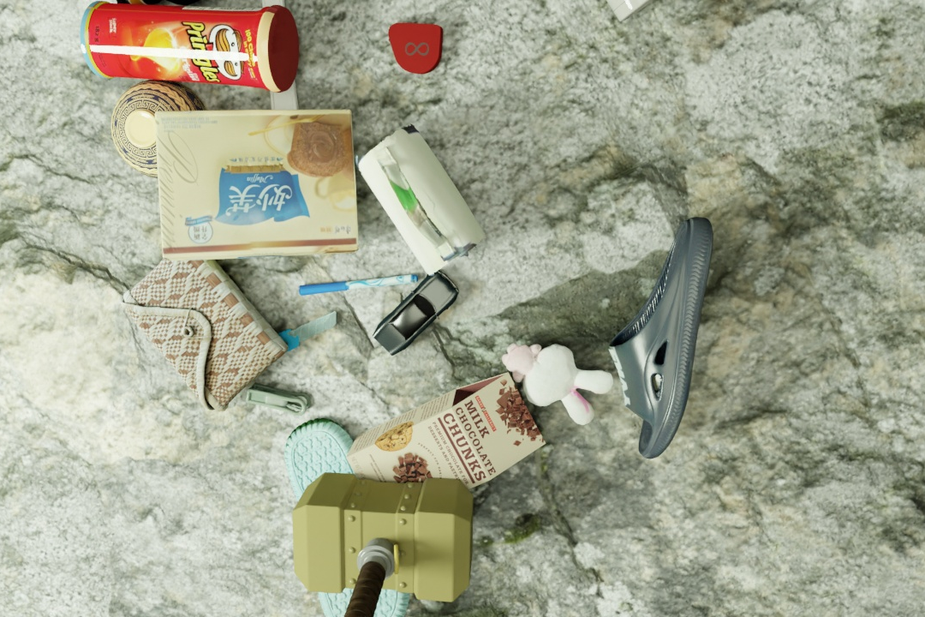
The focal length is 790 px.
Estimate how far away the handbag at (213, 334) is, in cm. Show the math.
Edges: (153, 269), (251, 383)
Physical size ≈ 17.8 cm
Apparent size = √((251 − 153)² + (383 − 269)²) = 150 px
Depth = focal length × physical size ÷ apparent size = 790 × 17.8 ÷ 150 = 93.7 cm
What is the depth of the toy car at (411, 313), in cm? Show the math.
Edges: (382, 346), (450, 279)
Physical size ≈ 11.0 cm
Apparent size = √((450 − 382)² + (346 − 279)²) = 95 px
Depth = focal length × physical size ÷ apparent size = 790 × 11.0 ÷ 95 = 91.5 cm
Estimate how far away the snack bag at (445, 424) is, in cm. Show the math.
Edges: (356, 475), (522, 397)
Physical size ≈ 21.4 cm
Apparent size = √((522 − 356)² + (475 − 397)²) = 183 px
Depth = focal length × physical size ÷ apparent size = 790 × 21.4 ÷ 183 = 92.4 cm
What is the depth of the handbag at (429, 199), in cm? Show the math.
Edges: (383, 139), (459, 256)
Physical size ≈ 14.4 cm
Apparent size = √((459 − 383)² + (256 − 139)²) = 140 px
Depth = focal length × physical size ÷ apparent size = 790 × 14.4 ÷ 140 = 81.3 cm
